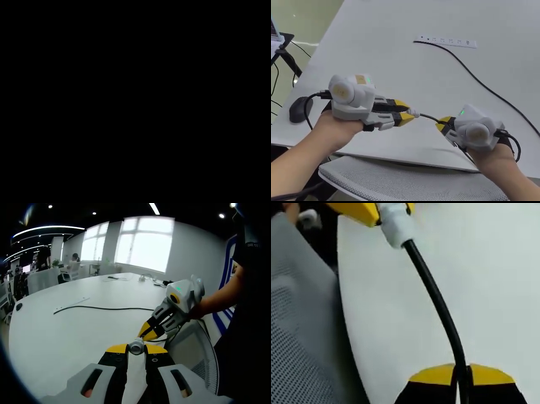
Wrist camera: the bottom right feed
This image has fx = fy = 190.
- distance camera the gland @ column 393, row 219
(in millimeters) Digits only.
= 99
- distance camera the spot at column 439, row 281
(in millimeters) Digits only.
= 325
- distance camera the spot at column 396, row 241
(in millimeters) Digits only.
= 101
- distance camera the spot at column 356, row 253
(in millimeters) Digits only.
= 382
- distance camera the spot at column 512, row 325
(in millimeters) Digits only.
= 259
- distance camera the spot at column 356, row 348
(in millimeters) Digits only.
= 250
